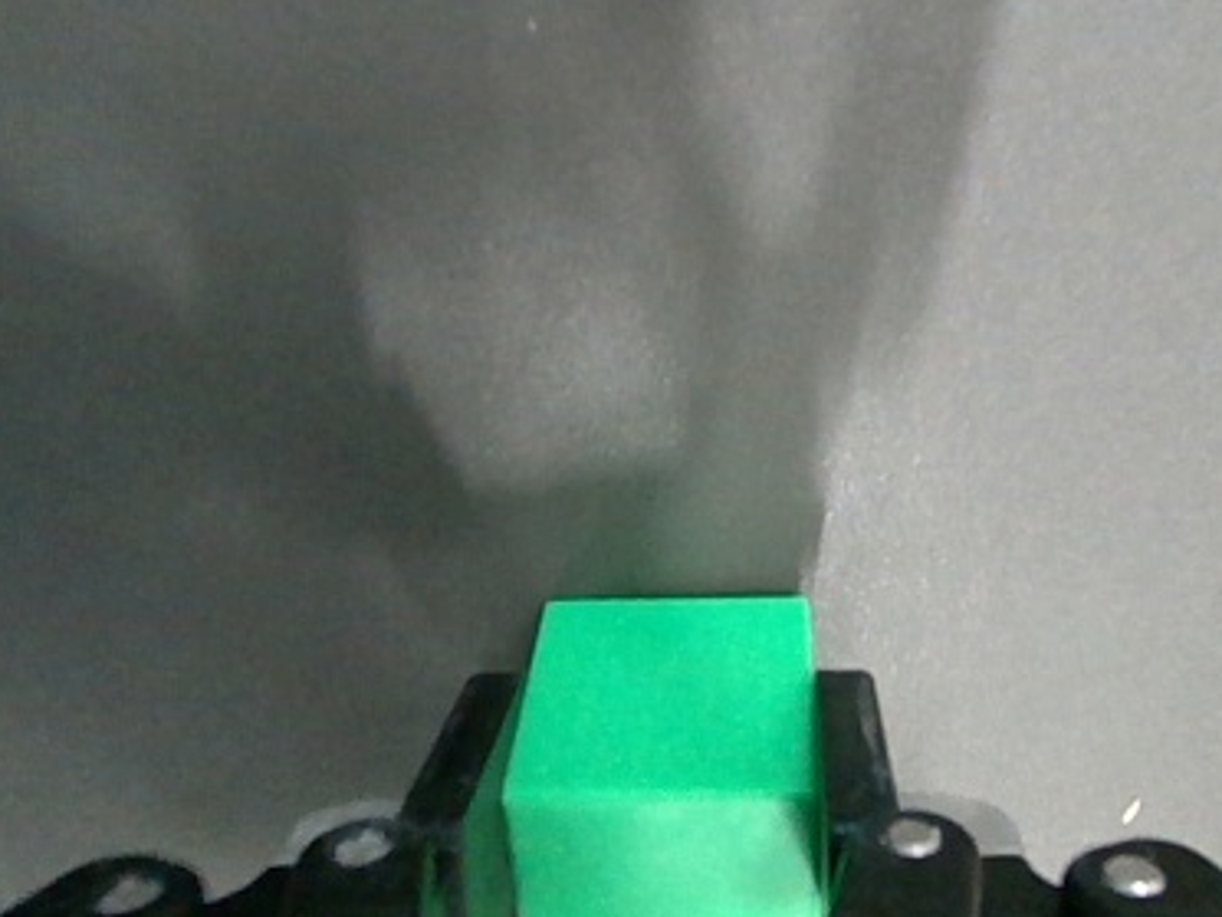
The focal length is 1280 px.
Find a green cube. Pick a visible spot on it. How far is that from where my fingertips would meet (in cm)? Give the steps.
Where the fingertips would meet: at (672, 801), depth: about 16.4 cm
Green cube: at (665, 780), depth: about 13.7 cm
Ahead = object depth - fingertip depth = 13.7 - 16.4 = -2.7 cm
Right of the fingertips: about 0.1 cm
Down from the fingertips: about -1.2 cm
Distance = sqrt(ahead^2 + right^2 + down^2) = sqrt((-2.7)^2 + 0.1^2 + (-1.2)^2) = 3.0 cm
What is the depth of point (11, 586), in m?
0.156
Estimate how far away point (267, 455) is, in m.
0.152
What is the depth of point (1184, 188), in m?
0.151
